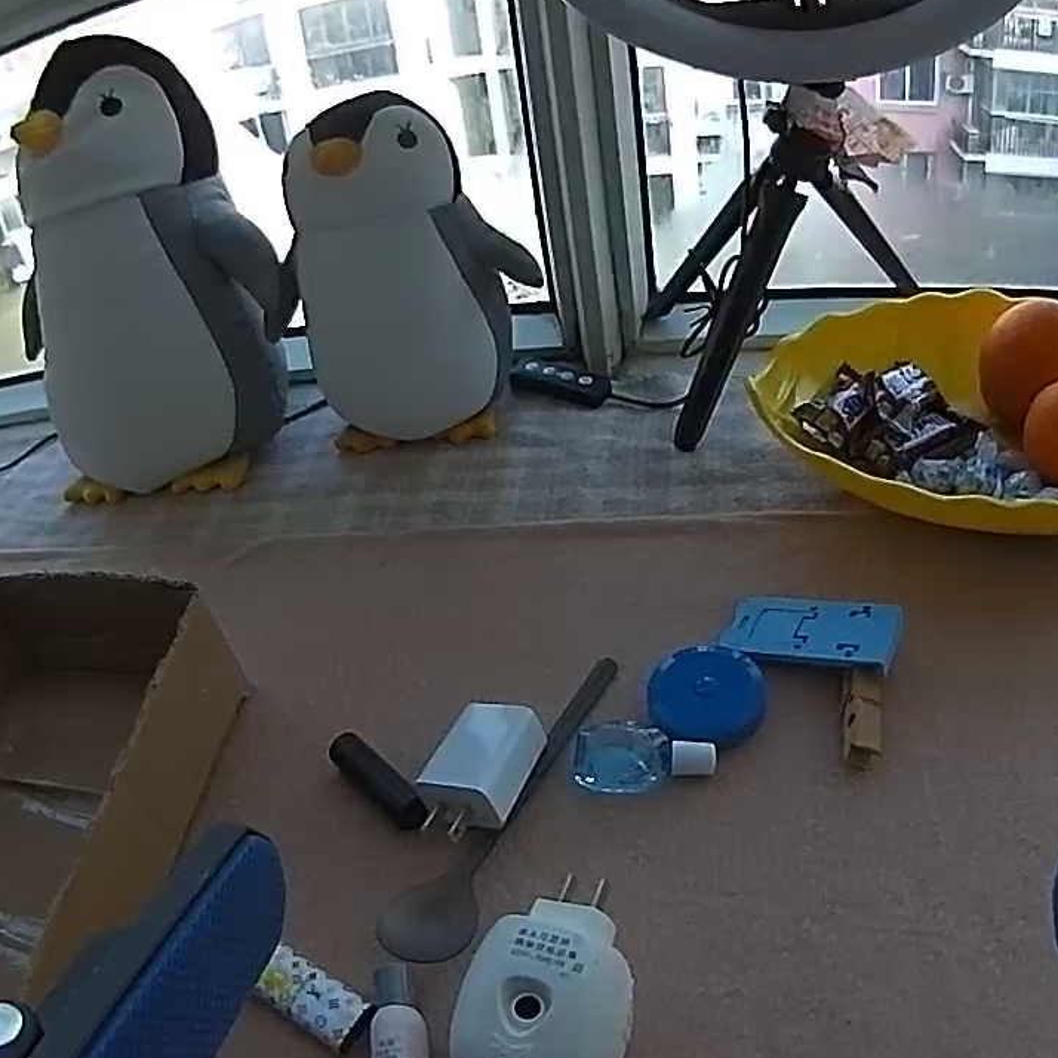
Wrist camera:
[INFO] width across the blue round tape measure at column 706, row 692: 50 mm.
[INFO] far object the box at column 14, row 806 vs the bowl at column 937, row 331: The bowl.
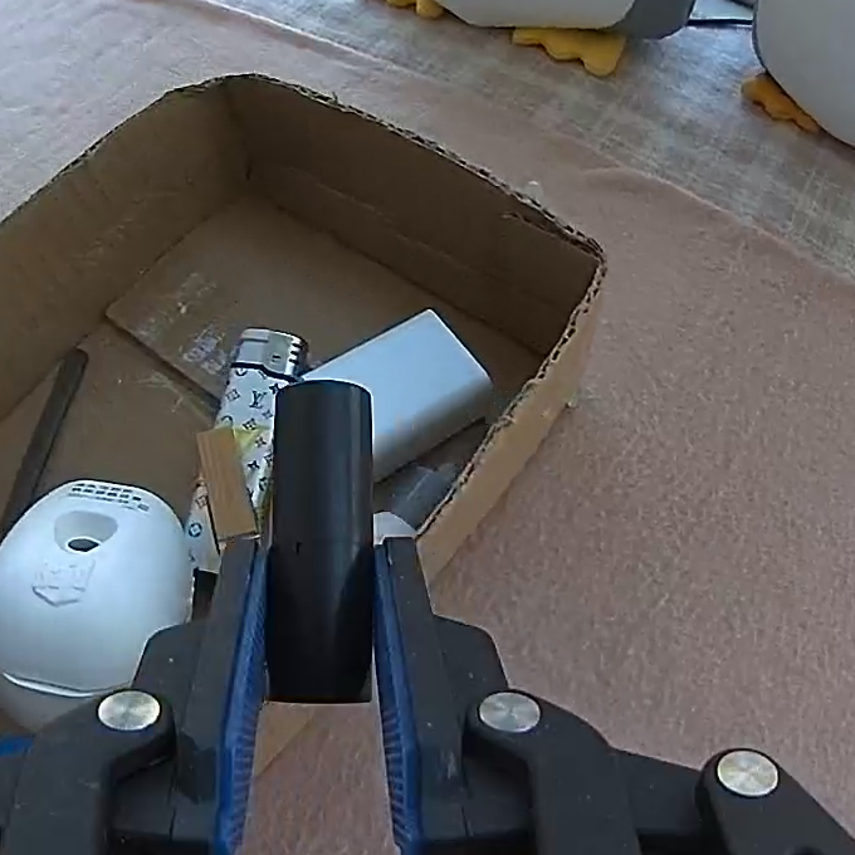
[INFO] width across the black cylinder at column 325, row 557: 15 mm.
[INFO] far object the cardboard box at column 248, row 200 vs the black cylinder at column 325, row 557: The cardboard box.
